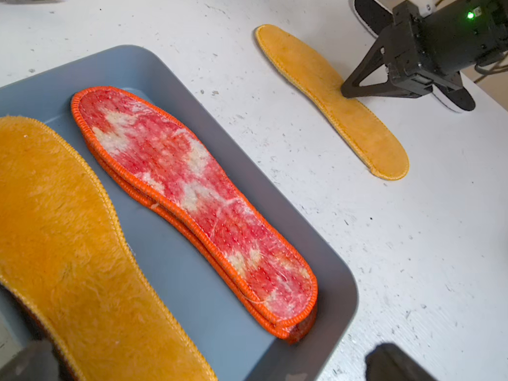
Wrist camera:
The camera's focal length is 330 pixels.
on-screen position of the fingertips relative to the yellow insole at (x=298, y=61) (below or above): Below.
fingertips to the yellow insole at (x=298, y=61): Right: 10.4 cm, up: 2.1 cm, forward: 35.4 cm.
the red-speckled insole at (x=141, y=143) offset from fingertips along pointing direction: 18.2 cm.
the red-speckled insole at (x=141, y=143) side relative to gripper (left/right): Left.
